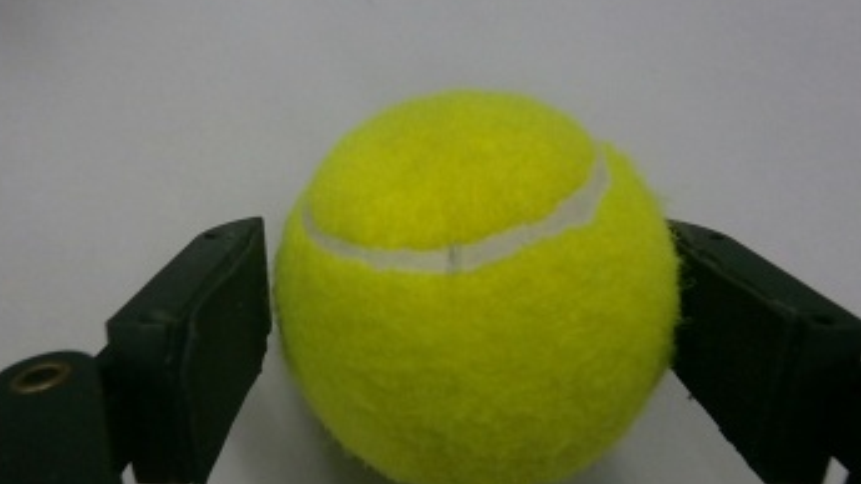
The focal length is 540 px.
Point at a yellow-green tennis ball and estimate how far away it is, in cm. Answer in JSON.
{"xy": [475, 263], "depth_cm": 6.4}
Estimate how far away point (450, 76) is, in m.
0.161
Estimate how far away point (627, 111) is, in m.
0.158
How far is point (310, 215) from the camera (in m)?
0.076
